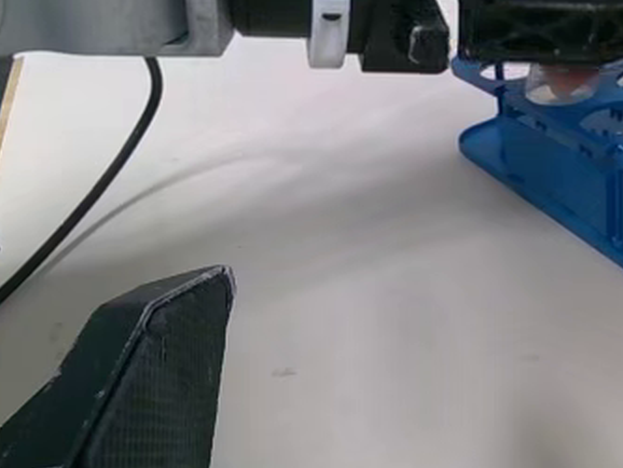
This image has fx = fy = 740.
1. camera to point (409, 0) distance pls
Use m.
0.214
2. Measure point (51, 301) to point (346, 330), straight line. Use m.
0.129
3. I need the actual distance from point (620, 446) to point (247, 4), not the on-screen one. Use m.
0.159
